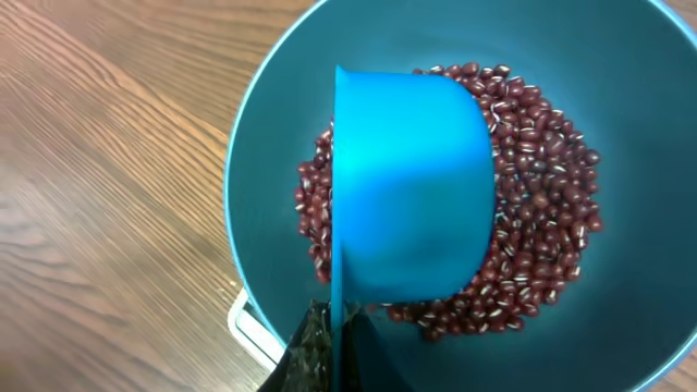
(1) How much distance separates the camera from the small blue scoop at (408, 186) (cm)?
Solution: 9.5 cm
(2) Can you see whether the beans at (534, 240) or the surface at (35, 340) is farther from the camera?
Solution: the surface at (35, 340)
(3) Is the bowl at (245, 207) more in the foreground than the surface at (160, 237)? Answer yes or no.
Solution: yes
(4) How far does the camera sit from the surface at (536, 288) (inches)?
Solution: 5.9 in
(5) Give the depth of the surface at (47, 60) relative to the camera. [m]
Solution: 0.336 m
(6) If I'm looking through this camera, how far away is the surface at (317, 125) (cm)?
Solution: 18.3 cm
